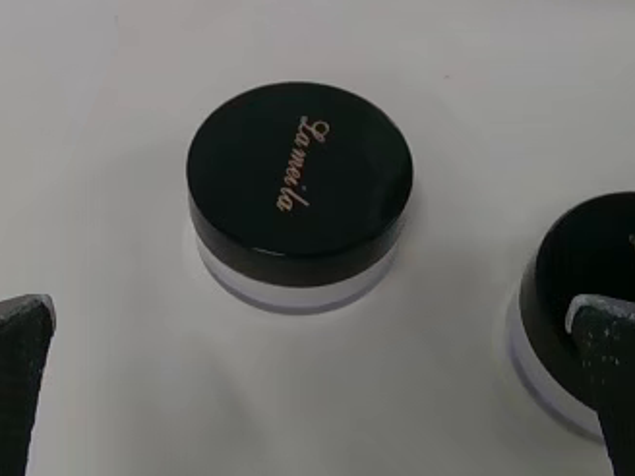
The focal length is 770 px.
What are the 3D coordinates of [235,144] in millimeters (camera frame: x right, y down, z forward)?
(-19, -22, 178)

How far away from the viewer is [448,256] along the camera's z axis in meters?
0.193

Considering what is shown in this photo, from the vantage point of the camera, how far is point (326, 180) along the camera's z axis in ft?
0.571

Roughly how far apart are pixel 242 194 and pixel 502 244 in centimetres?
6.7

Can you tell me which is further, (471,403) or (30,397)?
(471,403)

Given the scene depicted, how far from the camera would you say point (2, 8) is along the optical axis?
0.809 feet

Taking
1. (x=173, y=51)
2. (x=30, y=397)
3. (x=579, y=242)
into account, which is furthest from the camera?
(x=173, y=51)

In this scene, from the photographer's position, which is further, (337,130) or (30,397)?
(337,130)

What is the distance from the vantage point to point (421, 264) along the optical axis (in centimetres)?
19.2

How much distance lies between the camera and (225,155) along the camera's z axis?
177 millimetres

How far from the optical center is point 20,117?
0.717 feet

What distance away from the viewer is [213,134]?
18.0 cm

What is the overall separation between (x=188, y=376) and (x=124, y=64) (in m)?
0.107

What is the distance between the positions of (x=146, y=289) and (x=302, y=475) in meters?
0.060

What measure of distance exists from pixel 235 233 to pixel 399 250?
48 millimetres

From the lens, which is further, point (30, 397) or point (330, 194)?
point (330, 194)

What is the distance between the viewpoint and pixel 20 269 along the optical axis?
0.186 metres

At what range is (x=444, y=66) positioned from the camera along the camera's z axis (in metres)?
0.233

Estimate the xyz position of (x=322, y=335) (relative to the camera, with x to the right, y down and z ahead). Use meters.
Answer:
(0.001, 0.023, 0.179)

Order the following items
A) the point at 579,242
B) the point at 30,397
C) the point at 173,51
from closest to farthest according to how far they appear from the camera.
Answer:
the point at 30,397, the point at 579,242, the point at 173,51

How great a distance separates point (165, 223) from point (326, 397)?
63 millimetres

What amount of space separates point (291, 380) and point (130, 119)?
93 millimetres

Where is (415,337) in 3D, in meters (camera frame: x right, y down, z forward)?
(0.022, 0.023, 0.179)
